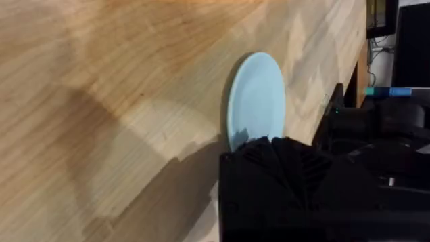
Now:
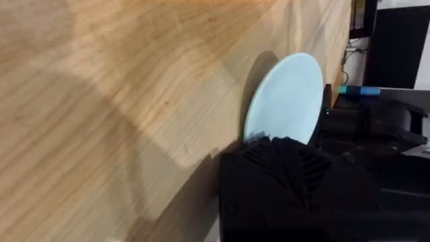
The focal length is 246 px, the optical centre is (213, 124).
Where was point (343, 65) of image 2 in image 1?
[369, 66]
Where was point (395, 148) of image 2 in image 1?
[407, 145]
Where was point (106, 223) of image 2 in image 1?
[86, 191]
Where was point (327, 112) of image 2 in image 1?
[336, 111]
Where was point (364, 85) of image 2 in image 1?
[393, 85]
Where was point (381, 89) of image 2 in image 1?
[412, 89]
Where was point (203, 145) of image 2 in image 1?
[183, 134]
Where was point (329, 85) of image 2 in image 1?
[341, 85]
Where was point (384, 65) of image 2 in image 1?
[414, 64]
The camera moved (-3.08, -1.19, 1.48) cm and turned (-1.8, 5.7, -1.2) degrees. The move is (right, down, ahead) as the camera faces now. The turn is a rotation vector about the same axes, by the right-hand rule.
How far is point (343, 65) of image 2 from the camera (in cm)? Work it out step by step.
Same point in image 1: (369, 66)
Lens distortion: small
Corrected for the turn = (369, 66) rotated by (1.8, -5.7, 1.2) degrees = (339, 64)
Shift in x = 339 - 343 = -4 px, too small to triangulate
Depth by eye ~ 219.7 cm
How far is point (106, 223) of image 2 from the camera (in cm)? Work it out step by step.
Same point in image 1: (86, 191)
Lens distortion: small
Corrected for the turn = (86, 191) rotated by (1.8, -5.7, 1.2) degrees = (53, 183)
Shift in x = 53 - 106 = -53 px
Pixels from centre = 53 - 213 = -160 px
Depth = (focal length * move right - pixels from centre * move ahead) / shift = (246 * (-3.08) - (-160) * 1.48) / (-53) = (-757.68 - (-236.8)) / (-53) = -520.88 / (-53) = 9.8 cm
